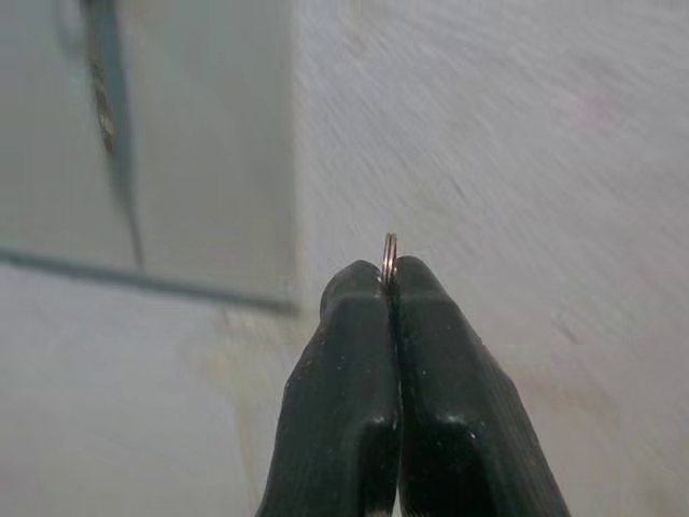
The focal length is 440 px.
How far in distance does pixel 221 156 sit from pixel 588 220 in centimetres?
12.9

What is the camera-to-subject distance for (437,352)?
0.065 meters

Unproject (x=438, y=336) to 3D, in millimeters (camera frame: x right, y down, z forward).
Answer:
(15, 13, 67)

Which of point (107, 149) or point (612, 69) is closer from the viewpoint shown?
point (612, 69)

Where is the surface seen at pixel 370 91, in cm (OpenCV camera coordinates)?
(0.9, -5.3, 14.2)

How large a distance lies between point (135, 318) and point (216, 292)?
54 millimetres

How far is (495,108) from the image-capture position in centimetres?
13.4

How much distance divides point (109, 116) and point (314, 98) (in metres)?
0.085

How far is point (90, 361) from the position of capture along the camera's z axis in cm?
24.1

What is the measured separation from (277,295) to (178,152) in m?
0.069

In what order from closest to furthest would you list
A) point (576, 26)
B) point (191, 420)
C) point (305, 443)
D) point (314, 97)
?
point (305, 443)
point (576, 26)
point (314, 97)
point (191, 420)

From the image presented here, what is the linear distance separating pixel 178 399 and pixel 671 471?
0.725 feet

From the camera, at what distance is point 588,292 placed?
0.147m

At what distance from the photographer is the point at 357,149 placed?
0.494 ft

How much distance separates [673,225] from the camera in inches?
5.16

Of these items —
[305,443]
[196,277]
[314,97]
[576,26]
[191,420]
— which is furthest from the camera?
[191,420]

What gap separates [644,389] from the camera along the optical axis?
0.153m

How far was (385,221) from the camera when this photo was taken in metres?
0.158

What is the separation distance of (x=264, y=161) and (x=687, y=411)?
0.570ft

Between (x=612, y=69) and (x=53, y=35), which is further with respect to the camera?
(x=53, y=35)

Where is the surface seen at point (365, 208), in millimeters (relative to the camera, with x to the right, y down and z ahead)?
(8, -16, 158)

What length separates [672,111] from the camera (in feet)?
0.396

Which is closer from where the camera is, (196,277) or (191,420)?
(196,277)
